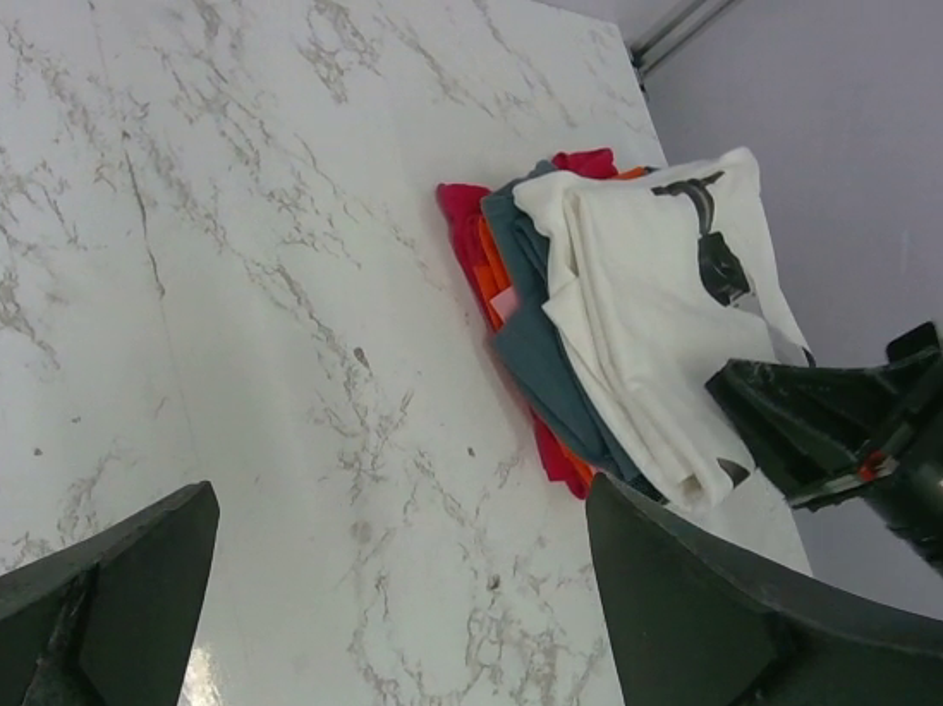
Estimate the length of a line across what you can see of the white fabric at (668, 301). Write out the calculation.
Physical span ≈ 21.0 cm
Endpoints: (636, 181), (722, 499)
Apparent span = sqrt((722 - 636)^2 + (499 - 181)^2) = 329 px
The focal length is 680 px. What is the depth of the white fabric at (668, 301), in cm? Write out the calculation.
Depth = focal length * physical span / apparent span = 680 * 21.0 / 329 = 43.4 cm
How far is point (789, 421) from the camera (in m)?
0.37
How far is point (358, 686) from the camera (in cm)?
35.9
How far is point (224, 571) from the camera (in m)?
0.34
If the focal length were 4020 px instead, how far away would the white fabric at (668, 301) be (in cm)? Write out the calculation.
Depth = focal length * physical span / apparent span = 4020 * 21.0 / 329 = 256.6 cm
